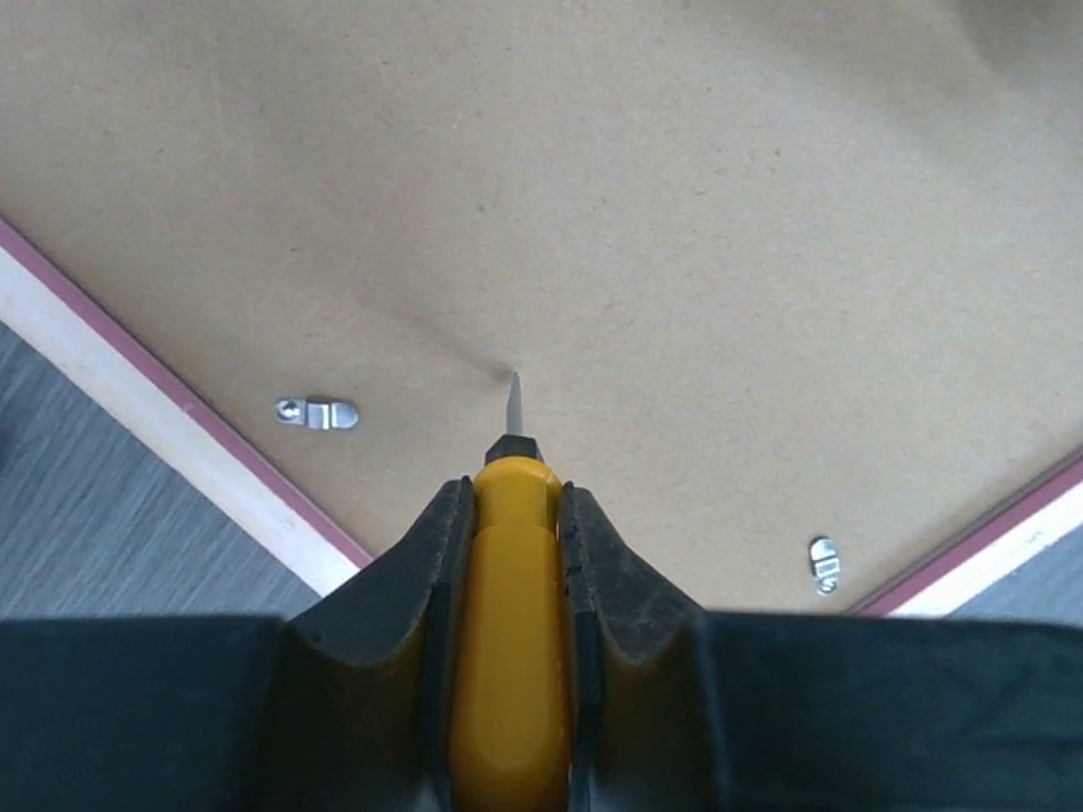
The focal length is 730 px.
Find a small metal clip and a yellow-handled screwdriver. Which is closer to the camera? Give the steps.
Small metal clip: pixel (317, 413), depth ≈ 20.9 cm
Yellow-handled screwdriver: pixel (511, 736), depth ≈ 7.9 cm
Compare the depths: 7.9 < 20.9
Closer to the camera: yellow-handled screwdriver
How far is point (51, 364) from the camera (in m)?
0.19
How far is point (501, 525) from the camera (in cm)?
11.3
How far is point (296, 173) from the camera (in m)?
0.18
